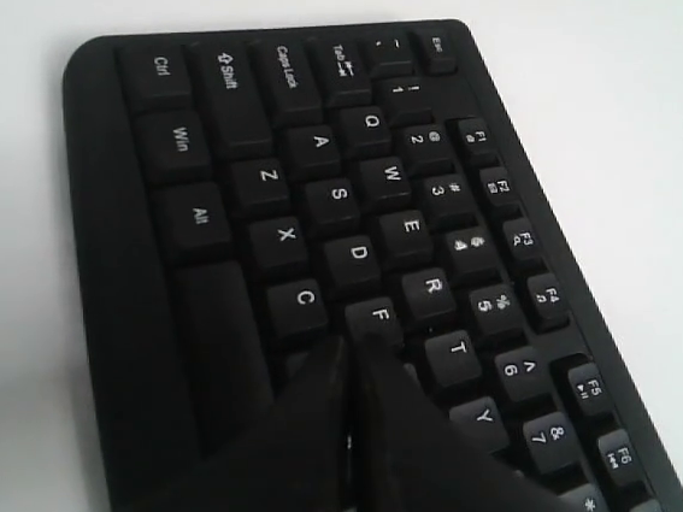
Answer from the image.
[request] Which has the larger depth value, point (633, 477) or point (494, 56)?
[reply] Point (494, 56).
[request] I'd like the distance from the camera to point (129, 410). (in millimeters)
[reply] 141 millimetres.
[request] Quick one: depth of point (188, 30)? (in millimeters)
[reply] 203 millimetres.
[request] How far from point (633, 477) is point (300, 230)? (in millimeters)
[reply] 113 millimetres.
